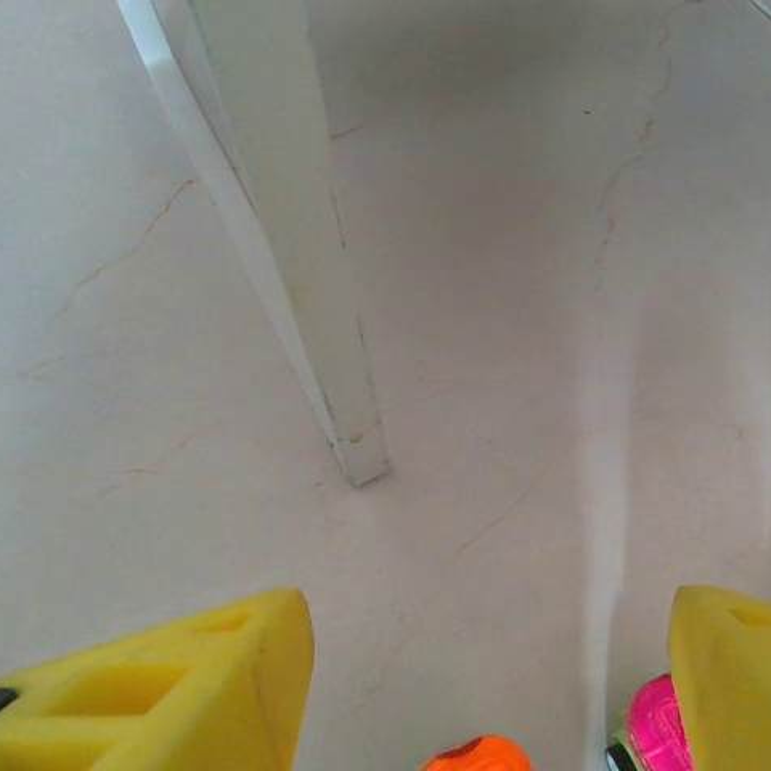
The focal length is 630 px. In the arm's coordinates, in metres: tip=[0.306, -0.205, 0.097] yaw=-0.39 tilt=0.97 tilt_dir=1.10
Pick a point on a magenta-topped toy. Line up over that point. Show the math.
Magenta-topped toy: at (656, 723)
Going straight down, the gripper lands at: (452, 672)
Error right in the image ~ 0.042 m
Error up in the image ~ -0.013 m
Image right, in the arm's axes = (cos(yaw), sin(yaw)) = (cos(-0.39), sin(-0.39)) = (0.925, -0.380)
Image up, in the arm's axes = (-sin(yaw), cos(yaw)) = (0.380, 0.925)
Move = error right * image right + error up * image up = 0.042 * (0.925, -0.380) + (-0.013) * (0.380, 0.925) = (0.034, -0.028) m
Goal = tip + move = (0.306, -0.205) + (0.034, -0.028) = (0.340, -0.233) m
Length of the move = sqrt(0.034**2 + (-0.028)**2) = 0.044 m
Lined up to begin with (within 0.02 m)? 0.044 >= 0.02, so no
